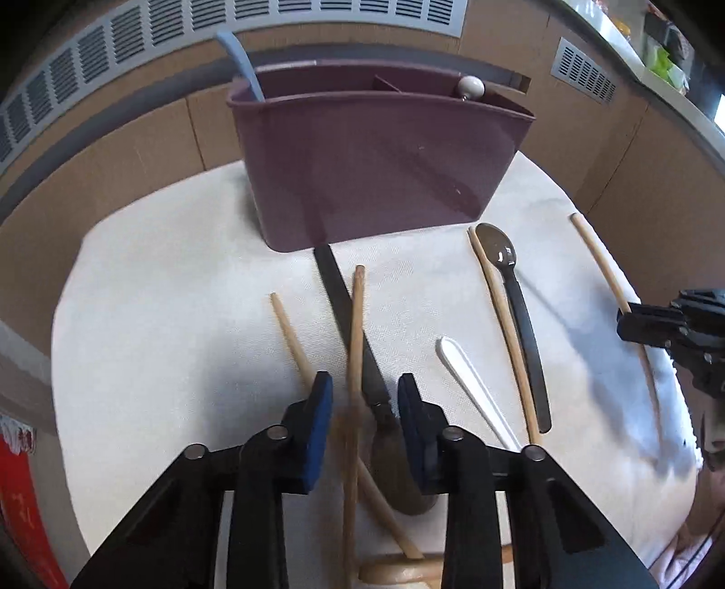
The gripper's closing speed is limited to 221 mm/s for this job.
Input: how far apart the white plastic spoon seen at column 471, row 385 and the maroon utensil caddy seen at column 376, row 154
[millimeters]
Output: 135
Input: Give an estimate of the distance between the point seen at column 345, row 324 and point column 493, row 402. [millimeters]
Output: 95
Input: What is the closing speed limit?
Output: 221 mm/s
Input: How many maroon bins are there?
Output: There is one maroon bin.
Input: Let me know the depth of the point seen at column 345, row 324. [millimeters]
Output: 154
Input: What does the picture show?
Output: It shows a robot gripper above a white table with scattered utensils, wooden sticks and a maroon container.
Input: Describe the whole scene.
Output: A black gripper reaches over a white surface scattered with dark spoons, a white utensil and thin wooden sticks. A maroon bin stands at the far side with a few items in it. Another dark gripper is partly visible at the right, holding a wooden stick.
